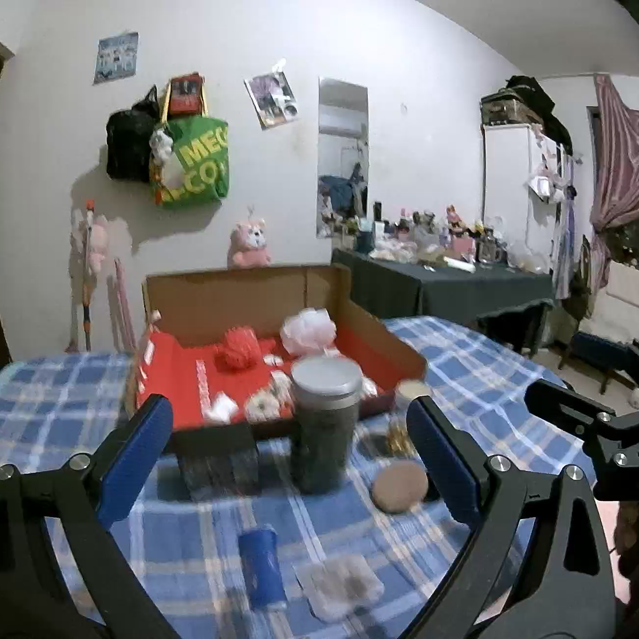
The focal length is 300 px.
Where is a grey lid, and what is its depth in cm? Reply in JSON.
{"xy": [324, 382], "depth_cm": 21.9}
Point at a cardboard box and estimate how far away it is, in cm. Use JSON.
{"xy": [198, 307], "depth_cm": 50.5}
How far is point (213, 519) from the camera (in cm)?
21.8
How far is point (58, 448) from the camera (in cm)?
25.8
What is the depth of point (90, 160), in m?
1.02
